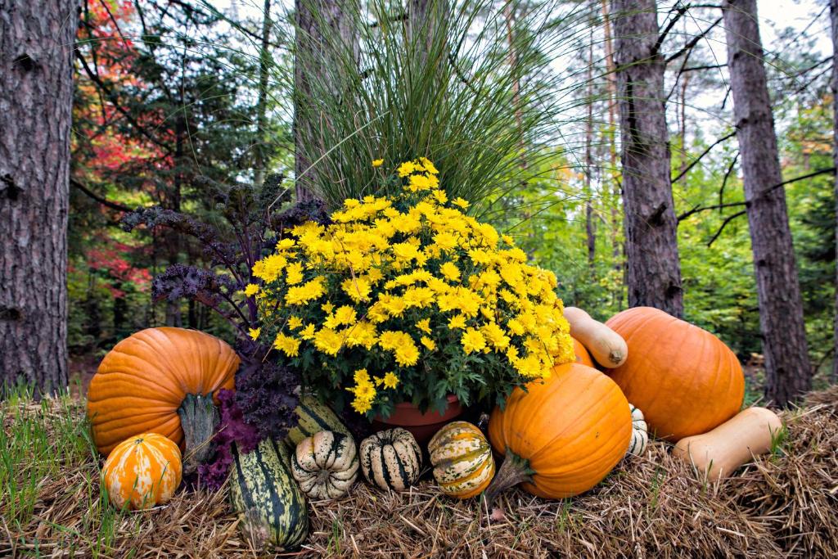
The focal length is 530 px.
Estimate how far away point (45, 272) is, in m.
1.622
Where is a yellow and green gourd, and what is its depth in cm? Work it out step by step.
Position in the image: (269, 496)
Edge pixels: (253, 449), (286, 549)
Apparent span = √((286 - 253)² + (549 - 449)²) = 105 px
Real span ≈ 19.4 cm
Depth = focal length · real span / apparent span = 530 · 19.4 / 105 = 97.9 cm
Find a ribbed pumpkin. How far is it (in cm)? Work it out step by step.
Position in the image: (161, 389)
Edge pixels: (89, 416), (236, 357)
Apparent span = √((236 - 89)² + (416 - 357)²) = 158 px
Real span ≈ 33.0 cm
Depth = focal length · real span / apparent span = 530 · 33.0 / 158 = 110.7 cm
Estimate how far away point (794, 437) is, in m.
1.260
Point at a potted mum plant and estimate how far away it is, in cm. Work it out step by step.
Position in the image: (409, 306)
Edge pixels: (248, 286), (567, 328)
Apparent span = √((567 - 248)² + (328 - 286)²) = 322 px
Real span ≈ 63.0 cm
Depth = focal length · real span / apparent span = 530 · 63.0 / 322 = 103.7 cm
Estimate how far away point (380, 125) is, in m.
1.238
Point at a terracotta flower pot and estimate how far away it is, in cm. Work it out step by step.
Position in the image: (419, 419)
Edge pixels: (372, 425), (461, 412)
Apparent span = √((461 - 372)² + (425 - 412)²) = 90 px
Real span ≈ 18.6 cm
Depth = focal length · real span / apparent span = 530 · 18.6 / 90 = 109.5 cm
